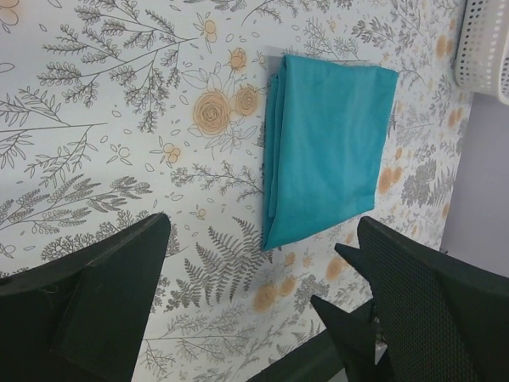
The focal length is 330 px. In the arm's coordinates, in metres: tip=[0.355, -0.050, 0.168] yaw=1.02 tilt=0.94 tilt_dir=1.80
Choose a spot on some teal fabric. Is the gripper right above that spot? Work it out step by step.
Teal fabric: at (327, 109)
Spot straight below the gripper: (124, 164)
Error right in the image ≈ 0.226 m
Error up in the image ≈ 0.032 m
Image right, in the arm's axes = (cos(yaw), sin(yaw)) = (cos(1.02), sin(1.02)) = (0.523, 0.852)
Image up, in the arm's axes = (-sin(yaw), cos(yaw)) = (-0.852, 0.523)
Move = error right × image right + error up × image up = 0.226 × (0.523, 0.852) + 0.032 × (-0.852, 0.523) = (0.091, 0.209) m
Goal = tip + move = (0.355, -0.050) + (0.091, 0.209) = (0.446, 0.159) m
Length of the move = √(0.091² + 0.209²) = 0.228 m
Lined up (within 0.02 m)? 0.228 ≥ 0.02, so no
